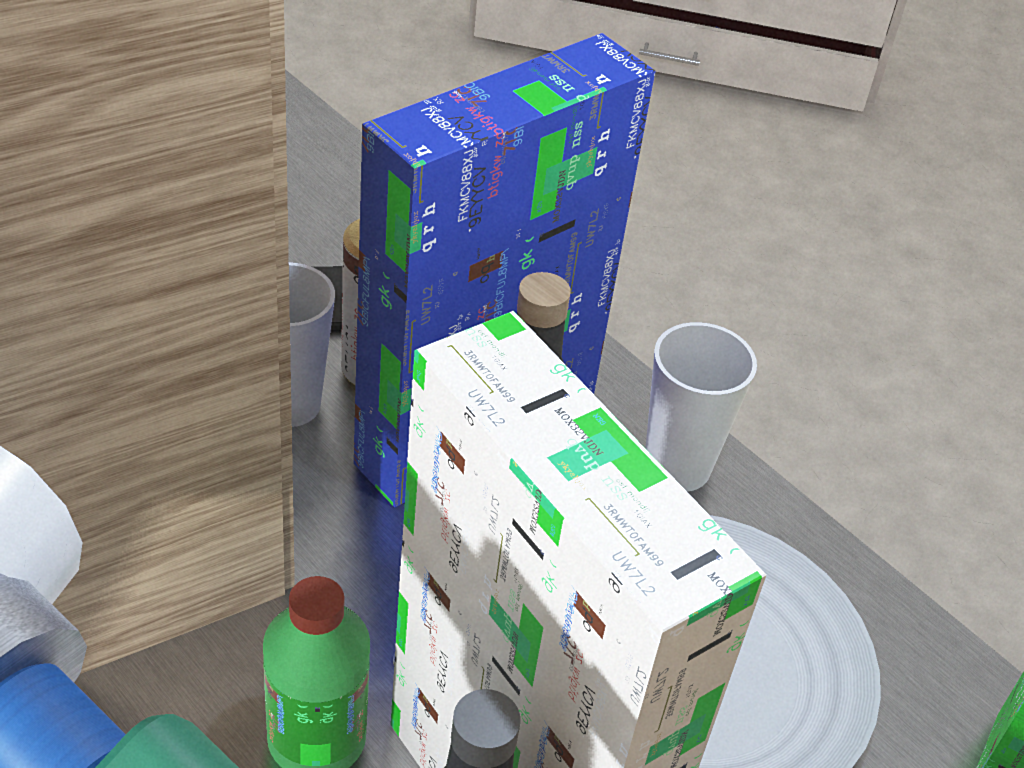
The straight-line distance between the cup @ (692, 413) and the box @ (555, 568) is 14.9 inches.
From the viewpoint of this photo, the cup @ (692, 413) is 39.2 inches away.
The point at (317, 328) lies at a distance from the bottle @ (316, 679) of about 11.2 inches.
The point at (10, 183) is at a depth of 25.6 inches.
